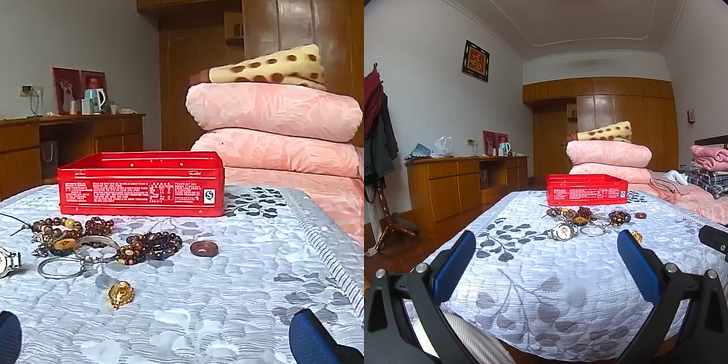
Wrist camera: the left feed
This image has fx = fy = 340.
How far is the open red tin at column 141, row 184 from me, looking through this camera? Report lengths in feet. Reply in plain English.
That's 1.5 ft.

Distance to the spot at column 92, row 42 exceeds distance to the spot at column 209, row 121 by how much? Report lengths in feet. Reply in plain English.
6.3 ft, approximately.

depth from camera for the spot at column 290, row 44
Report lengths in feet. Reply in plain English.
Depth: 10.9 ft.

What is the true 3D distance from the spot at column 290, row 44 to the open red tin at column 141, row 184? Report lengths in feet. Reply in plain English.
11.4 ft or so.

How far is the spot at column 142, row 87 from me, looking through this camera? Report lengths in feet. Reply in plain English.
The camera is 13.7 ft from the spot at column 142, row 87.

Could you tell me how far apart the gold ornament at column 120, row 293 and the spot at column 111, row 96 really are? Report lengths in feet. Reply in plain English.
Close to 11.6 ft.

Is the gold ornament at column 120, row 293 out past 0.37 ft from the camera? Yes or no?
yes

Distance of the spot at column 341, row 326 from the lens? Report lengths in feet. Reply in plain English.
The camera is 0.7 ft from the spot at column 341, row 326.

